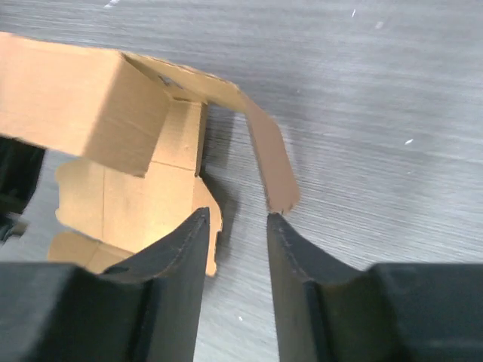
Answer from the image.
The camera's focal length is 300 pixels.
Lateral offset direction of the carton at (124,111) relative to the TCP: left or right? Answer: Left.
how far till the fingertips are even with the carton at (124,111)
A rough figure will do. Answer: 5cm.
